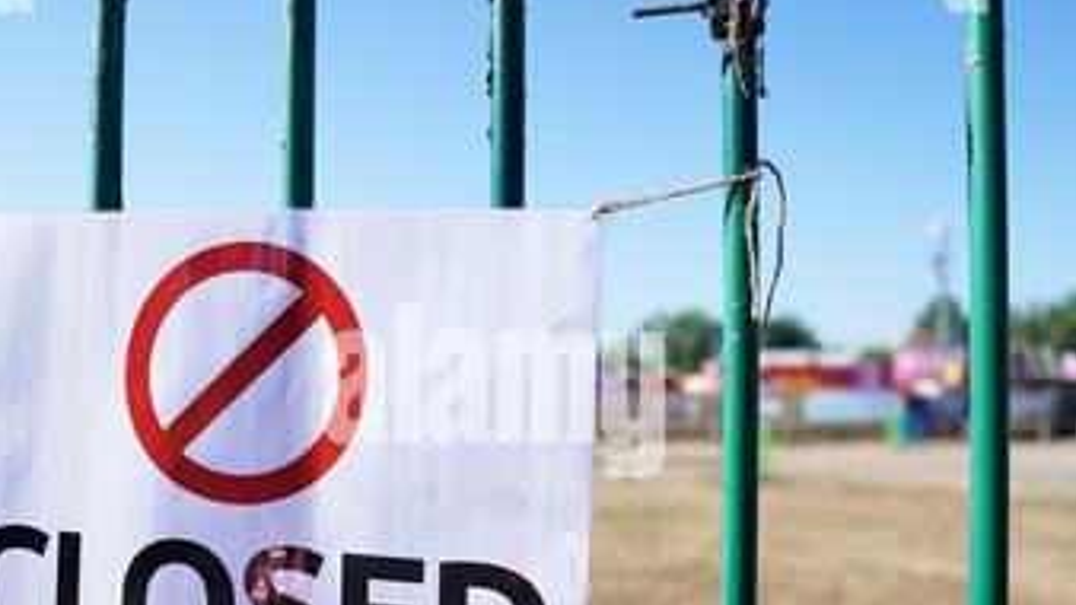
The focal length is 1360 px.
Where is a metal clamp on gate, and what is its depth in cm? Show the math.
Location: (724, 11)
Opposite edges: (635, 11), (765, 7)
Apparent size = √((765 - 635)² + (11 - 7)²) = 130 px
True size ≈ 8.0 cm
Distance = focal length × true size / apparent size = 1360 × 8.0 / 130 = 83.7 cm
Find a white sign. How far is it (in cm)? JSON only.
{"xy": [275, 460], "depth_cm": 90.4}
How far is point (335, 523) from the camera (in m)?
0.890
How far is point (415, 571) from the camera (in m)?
0.875
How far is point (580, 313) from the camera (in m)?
0.847
